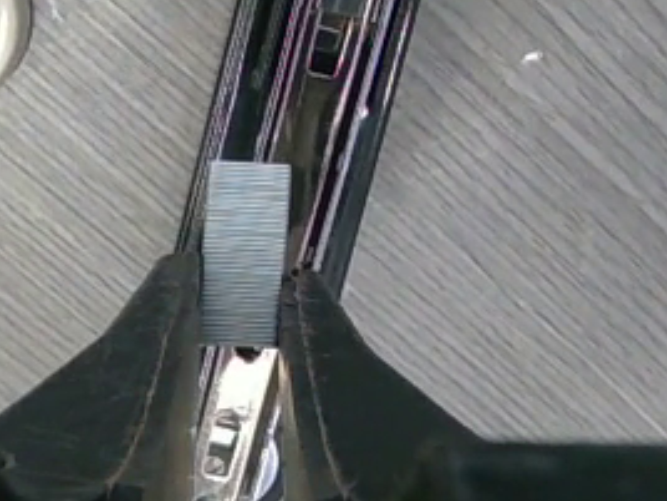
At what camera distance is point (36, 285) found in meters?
0.202

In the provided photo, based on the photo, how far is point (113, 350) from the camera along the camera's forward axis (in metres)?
0.105

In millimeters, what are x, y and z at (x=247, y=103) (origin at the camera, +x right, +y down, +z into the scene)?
(-14, -24, 160)

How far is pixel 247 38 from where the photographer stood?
16.6cm

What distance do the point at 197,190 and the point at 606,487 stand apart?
0.502 feet

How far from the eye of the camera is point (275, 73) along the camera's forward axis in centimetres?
15.9

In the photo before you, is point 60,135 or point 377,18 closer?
point 377,18

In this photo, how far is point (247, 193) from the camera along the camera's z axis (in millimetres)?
146

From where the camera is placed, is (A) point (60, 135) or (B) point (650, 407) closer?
(A) point (60, 135)

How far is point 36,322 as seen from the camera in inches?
8.10

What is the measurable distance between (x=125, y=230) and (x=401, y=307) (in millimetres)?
60

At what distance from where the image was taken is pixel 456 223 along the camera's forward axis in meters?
0.202

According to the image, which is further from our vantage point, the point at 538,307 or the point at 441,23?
the point at 538,307

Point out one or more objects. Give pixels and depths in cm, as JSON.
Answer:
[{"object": "small grey staple strip", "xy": [247, 223], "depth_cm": 14.7}]

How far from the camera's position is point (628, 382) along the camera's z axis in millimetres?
220

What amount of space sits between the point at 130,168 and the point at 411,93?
0.058 meters

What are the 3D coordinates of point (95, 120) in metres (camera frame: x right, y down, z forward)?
(-0.047, -0.026, 0.188)

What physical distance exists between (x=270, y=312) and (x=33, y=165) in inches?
2.77
